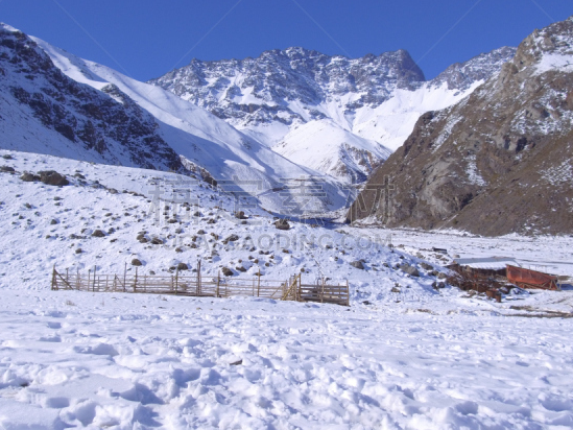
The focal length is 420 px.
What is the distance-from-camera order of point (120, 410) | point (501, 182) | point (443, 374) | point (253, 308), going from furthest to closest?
point (501, 182)
point (253, 308)
point (443, 374)
point (120, 410)

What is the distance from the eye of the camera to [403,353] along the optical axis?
7.71m

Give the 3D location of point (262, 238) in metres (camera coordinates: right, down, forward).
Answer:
(-1.40, 1.34, 23.88)

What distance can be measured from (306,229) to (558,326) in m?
14.1

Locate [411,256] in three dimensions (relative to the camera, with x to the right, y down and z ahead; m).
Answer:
(7.84, 2.61, 26.88)

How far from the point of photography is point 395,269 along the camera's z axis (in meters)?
23.8

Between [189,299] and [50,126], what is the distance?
72556 millimetres

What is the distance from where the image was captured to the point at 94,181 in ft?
105

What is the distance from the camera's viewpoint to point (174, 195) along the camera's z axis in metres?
31.3

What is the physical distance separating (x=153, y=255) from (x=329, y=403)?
1822cm

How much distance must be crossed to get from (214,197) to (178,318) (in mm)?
23817

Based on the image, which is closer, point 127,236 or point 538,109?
point 127,236

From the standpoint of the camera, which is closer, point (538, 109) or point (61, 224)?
point (61, 224)

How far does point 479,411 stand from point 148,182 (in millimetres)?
33540

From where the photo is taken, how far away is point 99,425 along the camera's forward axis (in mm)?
3849

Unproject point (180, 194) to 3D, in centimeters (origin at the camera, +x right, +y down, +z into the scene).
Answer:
(-810, -153, 3156)

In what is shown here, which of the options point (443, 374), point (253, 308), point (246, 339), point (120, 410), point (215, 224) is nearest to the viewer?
point (120, 410)

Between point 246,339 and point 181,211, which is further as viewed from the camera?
point 181,211

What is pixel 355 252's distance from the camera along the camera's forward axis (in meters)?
24.2

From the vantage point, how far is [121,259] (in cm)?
2095

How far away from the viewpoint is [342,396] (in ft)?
16.6

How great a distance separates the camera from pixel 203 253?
72.4ft

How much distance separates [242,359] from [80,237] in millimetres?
19223
